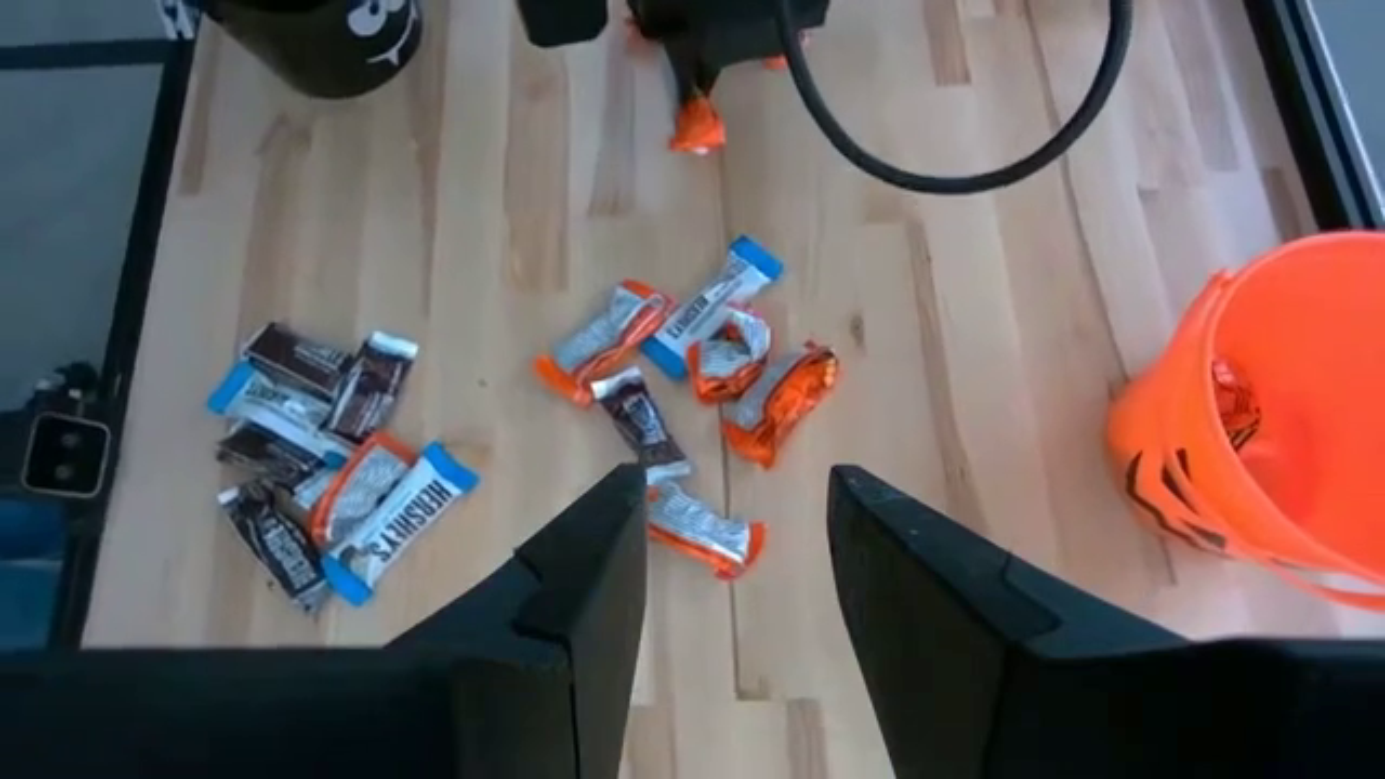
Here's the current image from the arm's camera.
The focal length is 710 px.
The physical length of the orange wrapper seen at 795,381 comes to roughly 7.3cm.
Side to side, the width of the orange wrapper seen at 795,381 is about 3.0cm.
